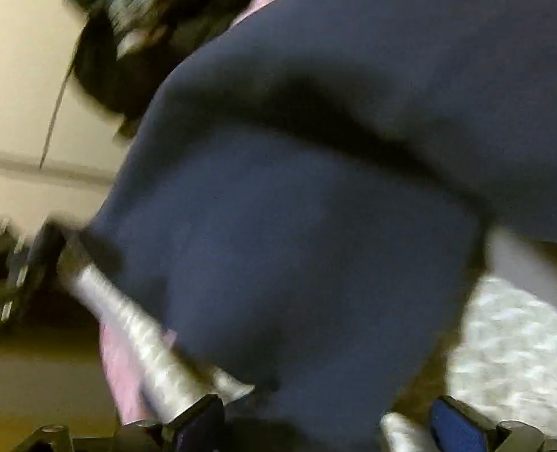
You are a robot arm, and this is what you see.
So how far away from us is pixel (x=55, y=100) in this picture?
About 59.4 in.

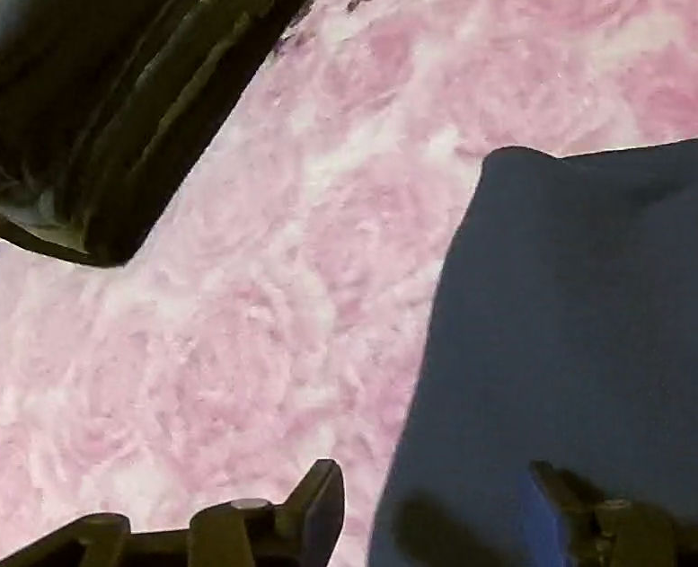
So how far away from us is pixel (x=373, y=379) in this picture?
About 11.3 in.

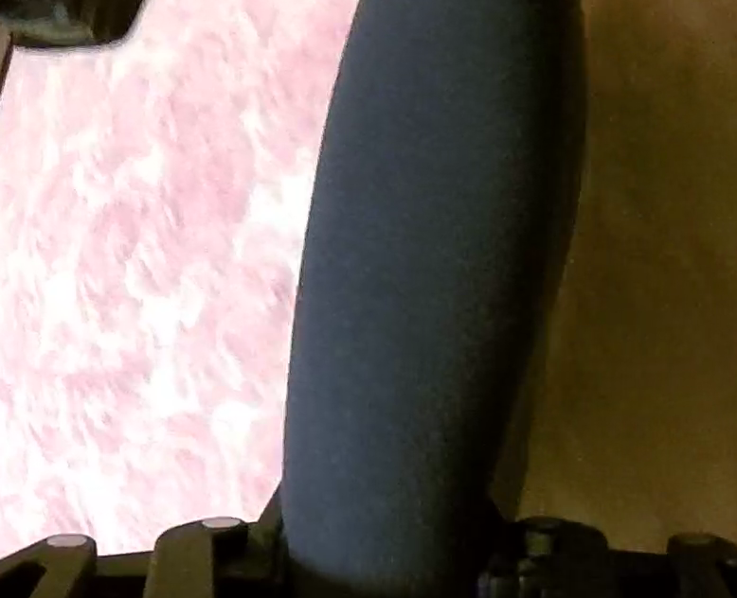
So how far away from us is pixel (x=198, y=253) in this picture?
About 19.6 in.

